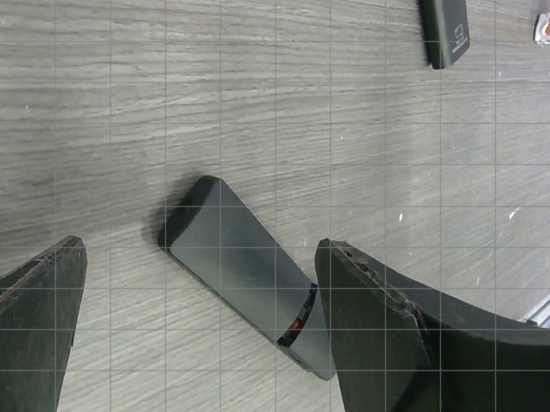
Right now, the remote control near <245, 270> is 5.8 cm from the gripper tips.
